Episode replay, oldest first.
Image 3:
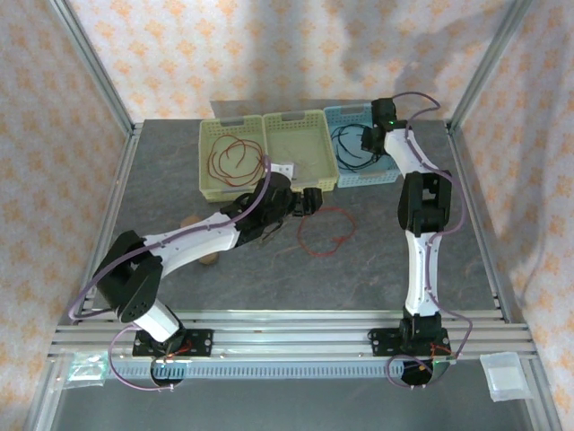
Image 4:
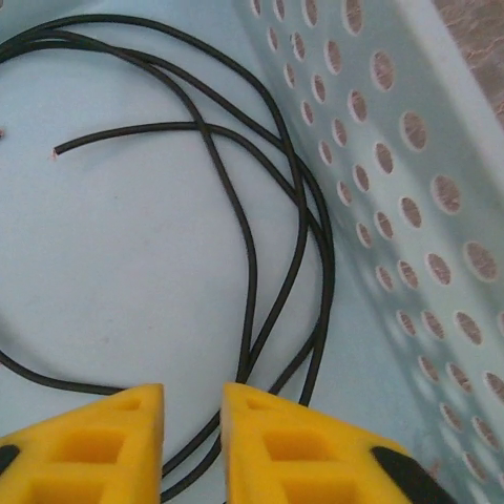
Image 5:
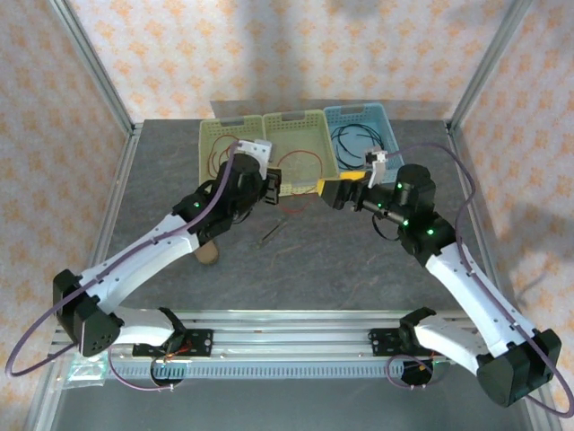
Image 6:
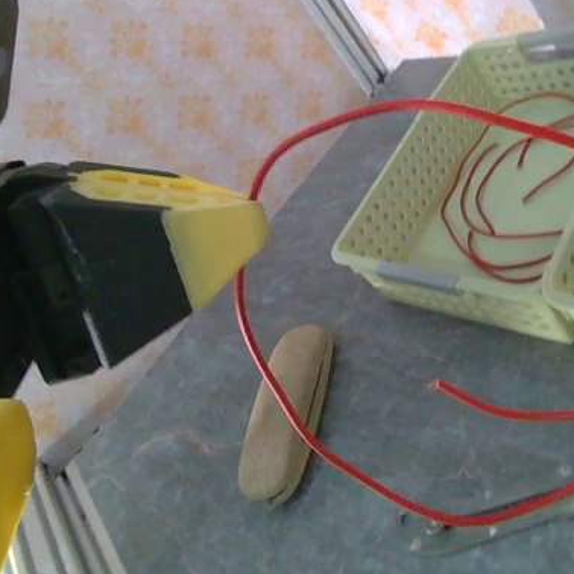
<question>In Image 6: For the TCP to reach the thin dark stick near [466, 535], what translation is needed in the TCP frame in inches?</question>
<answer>Right by 3.5 inches, down by 11.2 inches, forward by 7.1 inches</answer>
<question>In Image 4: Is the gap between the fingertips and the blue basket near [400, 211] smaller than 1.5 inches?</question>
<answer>No</answer>
